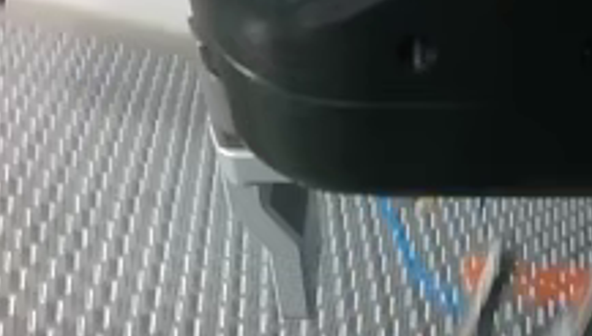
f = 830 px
Depth of point (186, 176) from the viewer?
(a) 28cm
(b) 52cm
b
Estimate the distance that separates point (238, 255) and point (208, 151).
(a) 12cm
(b) 3cm
(c) 6cm
(d) 23cm
a
Of point (557, 217) and point (61, 301), which is a longer way from the camera?
(a) point (61, 301)
(b) point (557, 217)
b
Estimate the camera's range to point (238, 255).
(a) 86cm
(b) 164cm
(c) 45cm
c
Less than 100cm from the camera: is that where point (208, 151) is?
(a) Yes
(b) No
a
depth from camera for point (298, 326)
(a) 41cm
(b) 59cm
a
Camera-to-point (522, 249) range?
(a) 85cm
(b) 52cm
b
